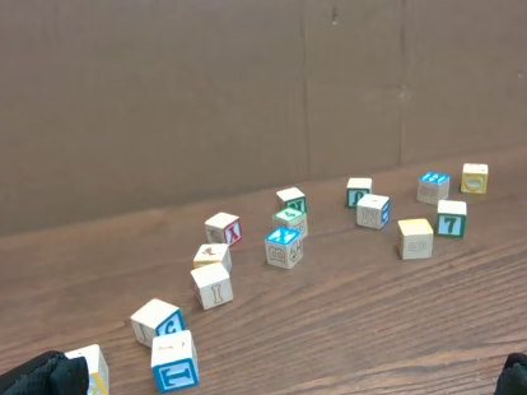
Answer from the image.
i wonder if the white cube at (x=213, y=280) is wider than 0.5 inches Yes.
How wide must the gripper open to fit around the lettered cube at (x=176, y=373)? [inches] 1.3 inches.
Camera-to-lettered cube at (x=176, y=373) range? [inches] 12.0 inches.
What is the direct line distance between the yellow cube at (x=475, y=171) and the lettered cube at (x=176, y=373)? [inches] 17.7 inches.
